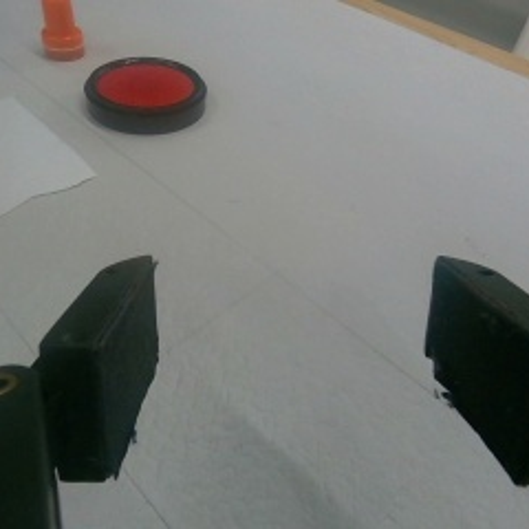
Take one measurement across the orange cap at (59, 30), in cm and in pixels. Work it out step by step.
Physical size ≈ 2.3 cm
Edges: (42, 30), (80, 30)
Size in the image = 80 - 42 = 38 px
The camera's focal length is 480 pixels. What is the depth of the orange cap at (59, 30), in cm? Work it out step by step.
Distance = focal length * physical size / size in the image = 480 * 2.3 / 38 = 29.1 cm
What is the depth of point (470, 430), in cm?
15.7
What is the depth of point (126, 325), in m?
0.081
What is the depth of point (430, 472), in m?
0.147
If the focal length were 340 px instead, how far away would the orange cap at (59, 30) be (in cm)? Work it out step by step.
Distance = focal length * physical size / size in the image = 340 * 2.3 / 38 = 20.6 cm
